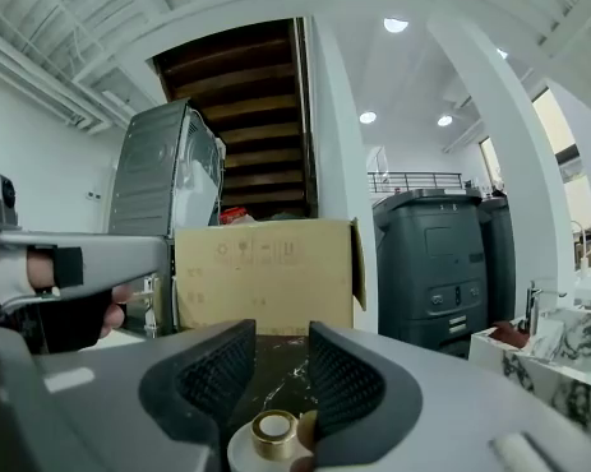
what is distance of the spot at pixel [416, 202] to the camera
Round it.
~78 cm

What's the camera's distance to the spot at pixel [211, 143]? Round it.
~120 cm

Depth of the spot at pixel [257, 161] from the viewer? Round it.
~198 cm

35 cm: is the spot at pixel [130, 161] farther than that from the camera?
yep

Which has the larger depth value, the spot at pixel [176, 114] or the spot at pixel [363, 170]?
the spot at pixel [176, 114]

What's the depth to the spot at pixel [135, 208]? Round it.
~83 cm

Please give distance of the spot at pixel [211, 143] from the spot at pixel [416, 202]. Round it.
~130 cm

